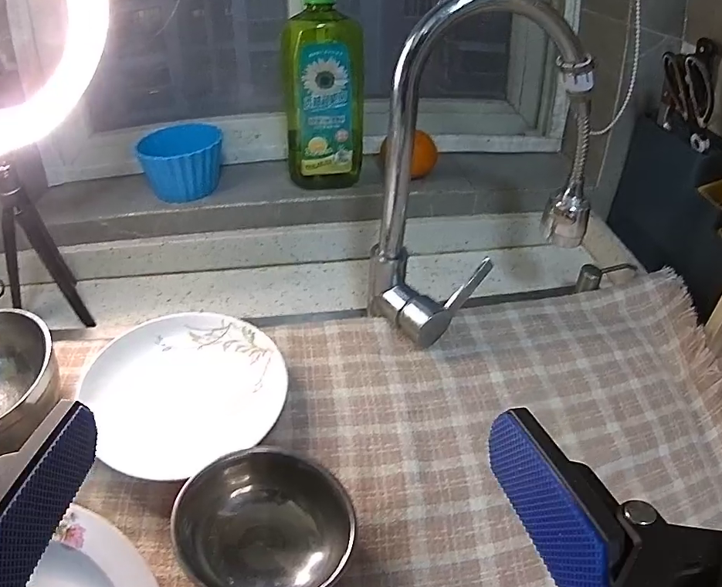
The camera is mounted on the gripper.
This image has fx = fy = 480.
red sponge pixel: No red sponge visible
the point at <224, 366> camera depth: 16.4 inches
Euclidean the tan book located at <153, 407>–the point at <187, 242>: Not in view
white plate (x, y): <181, 393>
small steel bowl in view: 1
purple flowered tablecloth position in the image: Not visible
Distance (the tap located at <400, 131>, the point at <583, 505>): 13.1 inches
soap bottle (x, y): <322, 92>
